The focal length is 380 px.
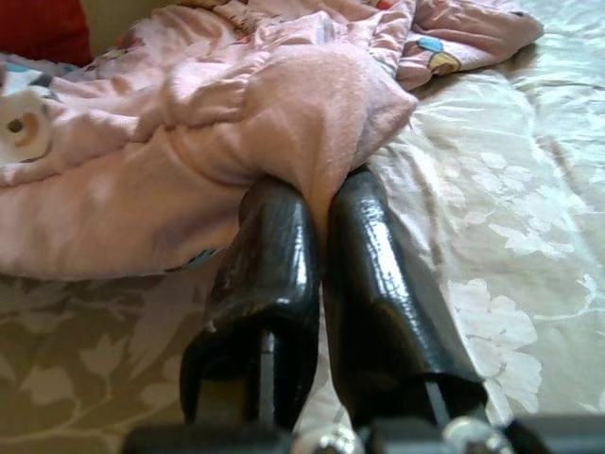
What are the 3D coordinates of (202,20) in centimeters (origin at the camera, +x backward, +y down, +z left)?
(-63.0, -34.0, 16.2)

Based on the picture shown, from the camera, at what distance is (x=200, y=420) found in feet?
0.214

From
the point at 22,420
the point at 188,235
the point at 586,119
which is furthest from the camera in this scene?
the point at 586,119

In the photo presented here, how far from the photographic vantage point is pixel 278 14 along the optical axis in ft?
2.128

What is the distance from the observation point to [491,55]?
22.24 inches

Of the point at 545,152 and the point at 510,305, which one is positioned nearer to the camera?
the point at 510,305

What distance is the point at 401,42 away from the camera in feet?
1.640

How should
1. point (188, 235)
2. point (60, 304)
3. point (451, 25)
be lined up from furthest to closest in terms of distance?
point (451, 25)
point (60, 304)
point (188, 235)

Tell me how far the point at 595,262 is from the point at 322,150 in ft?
1.129

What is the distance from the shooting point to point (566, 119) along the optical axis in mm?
473

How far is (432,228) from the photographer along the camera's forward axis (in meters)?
0.337

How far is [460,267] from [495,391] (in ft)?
0.331

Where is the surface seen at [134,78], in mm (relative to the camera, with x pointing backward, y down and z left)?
(-439, -168, 192)

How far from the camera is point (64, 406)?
0.228 meters

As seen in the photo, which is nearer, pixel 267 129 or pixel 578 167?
pixel 267 129

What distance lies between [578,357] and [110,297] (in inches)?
12.94

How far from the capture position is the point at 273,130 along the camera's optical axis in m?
0.080

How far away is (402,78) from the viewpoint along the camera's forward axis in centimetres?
49.3

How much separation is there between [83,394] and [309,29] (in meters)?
0.445

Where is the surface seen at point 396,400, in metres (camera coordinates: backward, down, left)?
(-0.069, 0.032, -0.018)

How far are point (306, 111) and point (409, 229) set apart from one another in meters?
0.277

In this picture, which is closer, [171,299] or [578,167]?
[171,299]

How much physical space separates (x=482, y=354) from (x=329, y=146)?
23.4 cm
